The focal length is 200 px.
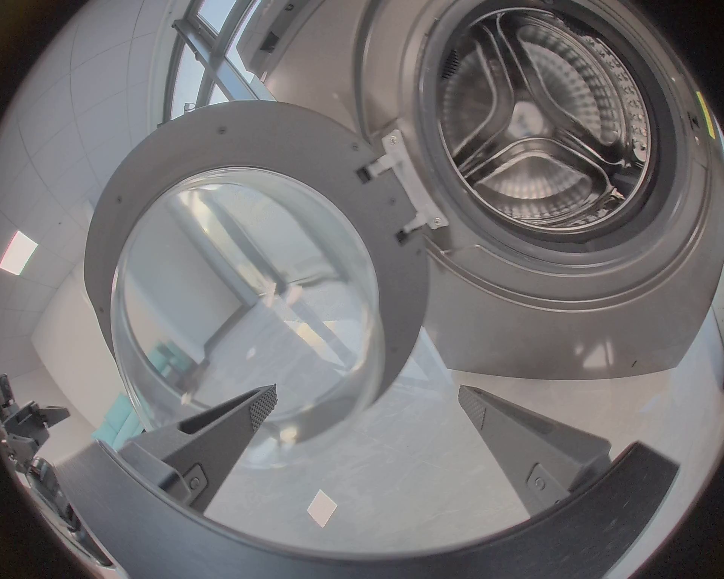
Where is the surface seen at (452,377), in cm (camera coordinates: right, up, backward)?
(24.1, -23.7, -47.1)

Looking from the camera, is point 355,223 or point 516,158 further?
point 516,158

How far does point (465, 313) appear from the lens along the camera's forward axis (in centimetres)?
31.1

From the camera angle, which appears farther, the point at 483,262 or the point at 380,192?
the point at 483,262

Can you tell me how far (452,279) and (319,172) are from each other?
0.768 feet

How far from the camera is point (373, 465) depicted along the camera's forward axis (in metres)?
0.387

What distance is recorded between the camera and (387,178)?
18.9cm

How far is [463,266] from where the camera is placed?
26.2 cm

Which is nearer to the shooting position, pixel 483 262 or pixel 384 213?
pixel 384 213

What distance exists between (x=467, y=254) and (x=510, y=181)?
0.977ft

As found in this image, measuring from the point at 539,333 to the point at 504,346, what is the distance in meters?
0.077

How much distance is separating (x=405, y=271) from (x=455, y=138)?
0.393 meters

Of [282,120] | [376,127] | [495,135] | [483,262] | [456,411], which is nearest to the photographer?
[282,120]

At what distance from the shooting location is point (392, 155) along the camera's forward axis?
20.5cm

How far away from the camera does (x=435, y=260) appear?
279 millimetres

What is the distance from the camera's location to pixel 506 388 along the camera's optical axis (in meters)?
0.361

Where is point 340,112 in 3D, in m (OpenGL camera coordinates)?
(-0.026, 0.216, -0.189)

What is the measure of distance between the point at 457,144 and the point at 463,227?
1.014 ft

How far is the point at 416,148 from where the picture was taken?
18.7cm

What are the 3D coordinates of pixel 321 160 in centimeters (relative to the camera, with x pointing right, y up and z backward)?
(-4.0, 12.4, -16.6)

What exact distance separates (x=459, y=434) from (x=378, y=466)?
21.2cm

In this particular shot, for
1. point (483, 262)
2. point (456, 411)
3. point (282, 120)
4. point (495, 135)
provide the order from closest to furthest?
point (282, 120) → point (483, 262) → point (495, 135) → point (456, 411)

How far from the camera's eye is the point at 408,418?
17.68 inches
